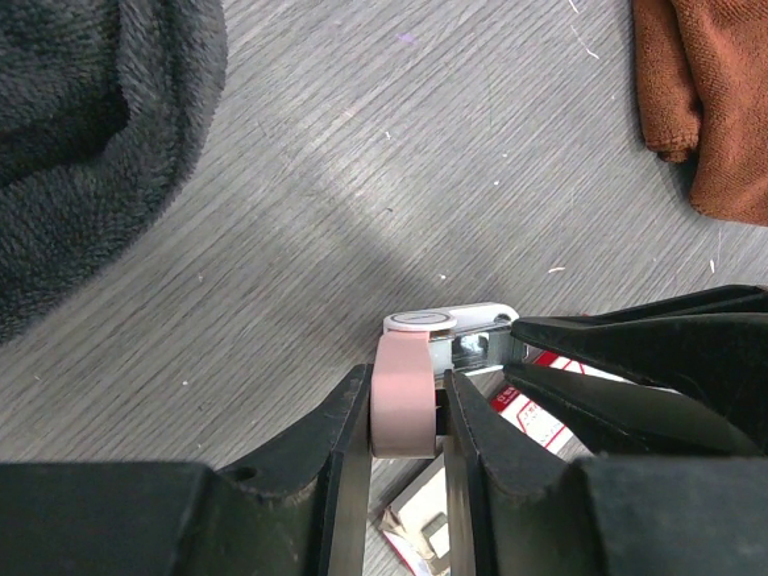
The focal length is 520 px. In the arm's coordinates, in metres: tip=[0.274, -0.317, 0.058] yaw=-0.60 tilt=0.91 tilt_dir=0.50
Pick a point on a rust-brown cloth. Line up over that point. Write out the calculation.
Rust-brown cloth: at (734, 73)
Spot straight below the gripper: (347, 354)
Error right in the image ≈ 0.164 m
Error up in the image ≈ 0.118 m
Image right, in the arm's axes = (cos(yaw), sin(yaw)) = (cos(-0.60), sin(-0.60)) = (0.825, -0.565)
Image up, in the arm's axes = (-sin(yaw), cos(yaw)) = (0.565, 0.825)
Move = error right × image right + error up × image up = 0.164 × (0.825, -0.565) + 0.118 × (0.565, 0.825) = (0.202, 0.005) m
Target = tip + move = (0.274, -0.317) + (0.202, 0.005) = (0.476, -0.312) m
Distance to move = √(0.202² + 0.005²) = 0.202 m
Lined up before moving (within 0.02 m)? 0.202 ≥ 0.02, so no
